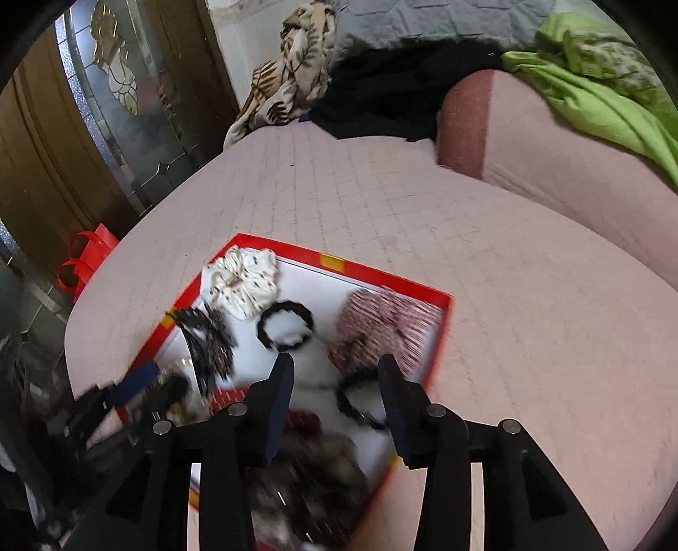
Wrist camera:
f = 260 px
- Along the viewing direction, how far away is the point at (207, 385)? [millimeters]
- 203 millimeters
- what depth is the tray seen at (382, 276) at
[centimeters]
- 24.2 centimeters
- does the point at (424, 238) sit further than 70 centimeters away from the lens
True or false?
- false
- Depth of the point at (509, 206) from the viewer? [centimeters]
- 32.5 centimeters
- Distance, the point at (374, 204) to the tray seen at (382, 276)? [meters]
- 0.160 meters
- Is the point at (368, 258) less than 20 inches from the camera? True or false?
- true
